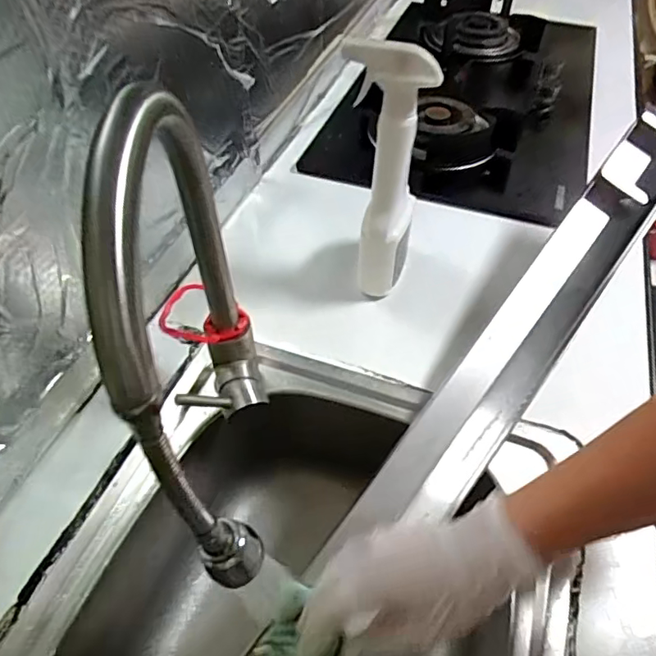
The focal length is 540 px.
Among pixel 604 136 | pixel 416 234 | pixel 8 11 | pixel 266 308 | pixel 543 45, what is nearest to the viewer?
pixel 8 11

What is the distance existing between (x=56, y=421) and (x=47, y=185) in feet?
0.693

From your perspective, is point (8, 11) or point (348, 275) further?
point (348, 275)

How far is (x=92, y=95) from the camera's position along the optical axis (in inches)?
17.54

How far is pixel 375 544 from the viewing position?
0.386 m

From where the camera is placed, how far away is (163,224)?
583 millimetres

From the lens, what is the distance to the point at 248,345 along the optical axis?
0.495 meters

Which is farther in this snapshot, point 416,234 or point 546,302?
point 416,234

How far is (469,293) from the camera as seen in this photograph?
64.8 centimetres

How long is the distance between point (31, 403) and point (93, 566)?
0.477ft

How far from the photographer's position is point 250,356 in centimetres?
50.2

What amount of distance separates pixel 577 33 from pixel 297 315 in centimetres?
88.9

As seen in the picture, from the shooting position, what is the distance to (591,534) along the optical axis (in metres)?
0.344

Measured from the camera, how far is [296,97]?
819mm

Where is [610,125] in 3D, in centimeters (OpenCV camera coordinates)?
(74.3, -53.2, 141.8)

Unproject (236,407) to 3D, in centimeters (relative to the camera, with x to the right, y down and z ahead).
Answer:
(-8.1, 7.0, 47.7)

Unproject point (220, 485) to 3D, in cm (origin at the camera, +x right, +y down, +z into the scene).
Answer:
(-11.7, 17.2, 58.7)

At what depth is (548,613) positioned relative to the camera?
1.352ft

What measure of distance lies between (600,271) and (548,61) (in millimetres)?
688

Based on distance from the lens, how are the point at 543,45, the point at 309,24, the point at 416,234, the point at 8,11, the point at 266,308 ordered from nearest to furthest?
the point at 8,11
the point at 266,308
the point at 416,234
the point at 309,24
the point at 543,45

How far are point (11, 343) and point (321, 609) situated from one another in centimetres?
31.6

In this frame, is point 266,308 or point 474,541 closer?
point 474,541

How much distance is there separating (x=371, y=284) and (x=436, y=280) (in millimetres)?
86
